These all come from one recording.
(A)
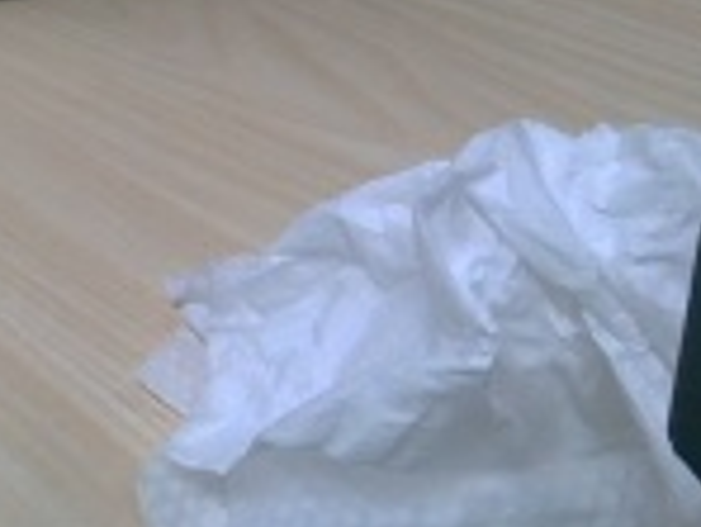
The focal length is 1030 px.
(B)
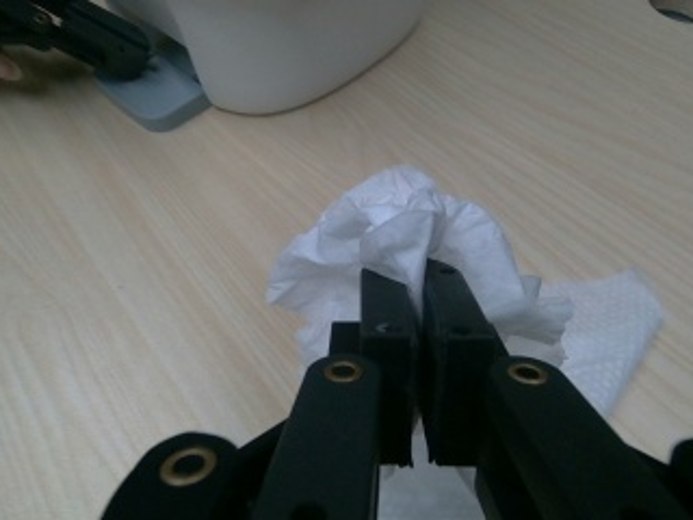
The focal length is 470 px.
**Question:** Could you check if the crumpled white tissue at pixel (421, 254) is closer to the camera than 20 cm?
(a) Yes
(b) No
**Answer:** (a) Yes

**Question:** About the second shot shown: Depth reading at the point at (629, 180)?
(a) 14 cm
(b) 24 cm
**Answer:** (b) 24 cm

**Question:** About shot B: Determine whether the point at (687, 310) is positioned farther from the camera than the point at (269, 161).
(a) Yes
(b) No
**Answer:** (b) No

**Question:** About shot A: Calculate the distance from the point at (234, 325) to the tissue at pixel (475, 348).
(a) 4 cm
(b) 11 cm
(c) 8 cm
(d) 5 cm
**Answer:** (d) 5 cm

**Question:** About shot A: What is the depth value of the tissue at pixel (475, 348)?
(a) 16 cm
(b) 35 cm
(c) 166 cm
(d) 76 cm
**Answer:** (a) 16 cm

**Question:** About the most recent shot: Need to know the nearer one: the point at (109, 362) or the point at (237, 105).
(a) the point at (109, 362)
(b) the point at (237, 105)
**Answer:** (a) the point at (109, 362)

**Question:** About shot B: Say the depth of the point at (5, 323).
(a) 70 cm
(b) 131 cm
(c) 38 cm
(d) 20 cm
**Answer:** (d) 20 cm

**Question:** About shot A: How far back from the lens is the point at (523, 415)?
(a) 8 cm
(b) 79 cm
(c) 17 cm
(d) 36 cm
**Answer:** (c) 17 cm

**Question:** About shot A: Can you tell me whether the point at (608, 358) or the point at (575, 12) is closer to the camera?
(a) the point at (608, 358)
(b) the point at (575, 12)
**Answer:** (a) the point at (608, 358)

